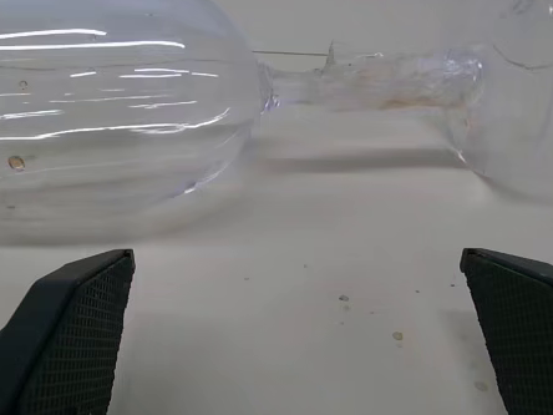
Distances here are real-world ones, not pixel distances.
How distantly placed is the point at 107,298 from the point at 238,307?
4.8 centimetres

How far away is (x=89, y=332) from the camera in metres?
0.07

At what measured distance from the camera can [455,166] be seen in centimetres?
18.5

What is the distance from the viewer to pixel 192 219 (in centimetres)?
15.4

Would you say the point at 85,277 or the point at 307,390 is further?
the point at 307,390

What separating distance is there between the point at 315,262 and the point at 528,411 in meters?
0.07

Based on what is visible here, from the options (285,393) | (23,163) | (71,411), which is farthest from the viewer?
(23,163)

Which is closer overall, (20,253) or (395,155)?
(20,253)

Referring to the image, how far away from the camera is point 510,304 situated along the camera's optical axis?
0.285 feet

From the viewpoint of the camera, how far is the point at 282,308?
0.421ft

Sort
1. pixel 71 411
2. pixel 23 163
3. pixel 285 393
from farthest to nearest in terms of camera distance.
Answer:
pixel 23 163, pixel 285 393, pixel 71 411

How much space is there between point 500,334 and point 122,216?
4.36 inches

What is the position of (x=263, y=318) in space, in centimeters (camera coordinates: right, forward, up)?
(-0.3, 12.5, -2.8)

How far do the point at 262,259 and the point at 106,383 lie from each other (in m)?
0.07

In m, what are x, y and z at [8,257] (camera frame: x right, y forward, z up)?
(-0.078, 0.138, -0.015)

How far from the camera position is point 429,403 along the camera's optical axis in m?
0.11

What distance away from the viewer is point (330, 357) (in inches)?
4.59

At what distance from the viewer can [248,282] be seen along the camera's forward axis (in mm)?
135

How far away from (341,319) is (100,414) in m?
0.07

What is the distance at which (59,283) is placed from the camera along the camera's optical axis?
73mm

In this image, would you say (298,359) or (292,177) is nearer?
(298,359)

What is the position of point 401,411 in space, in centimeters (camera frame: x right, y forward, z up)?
(2.7, 10.5, -4.4)

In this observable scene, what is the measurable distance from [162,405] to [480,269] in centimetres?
6.9
